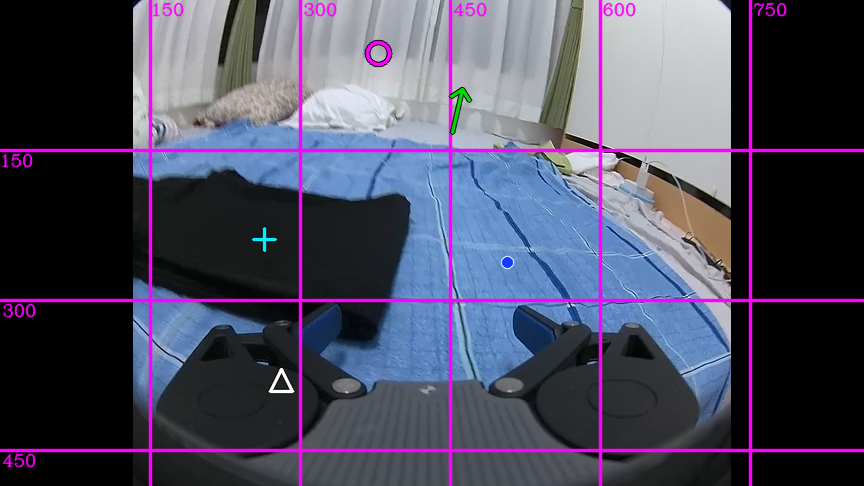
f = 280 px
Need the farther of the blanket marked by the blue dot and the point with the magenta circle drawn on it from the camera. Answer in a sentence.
Ranking the blanket marked by the blue dot and the point with the magenta circle drawn on it by depth, the farther comes out as the point with the magenta circle drawn on it.
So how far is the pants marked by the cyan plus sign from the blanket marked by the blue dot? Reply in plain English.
Straight-line distance, the pants marked by the cyan plus sign to the blanket marked by the blue dot: 236 mm.
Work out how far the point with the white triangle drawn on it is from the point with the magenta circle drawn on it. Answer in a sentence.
The point with the white triangle drawn on it and the point with the magenta circle drawn on it are 1797 mm apart.
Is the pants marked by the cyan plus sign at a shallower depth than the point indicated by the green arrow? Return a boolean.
true
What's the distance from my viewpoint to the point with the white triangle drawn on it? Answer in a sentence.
The scene depth at the point with the white triangle drawn on it is 53 mm.
